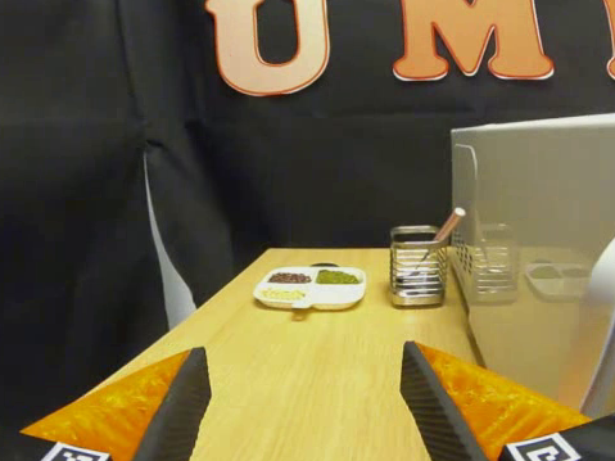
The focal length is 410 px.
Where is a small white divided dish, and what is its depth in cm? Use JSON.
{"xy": [311, 287], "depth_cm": 58.7}
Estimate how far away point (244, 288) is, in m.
0.63
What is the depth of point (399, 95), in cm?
85.1
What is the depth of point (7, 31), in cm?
59.6
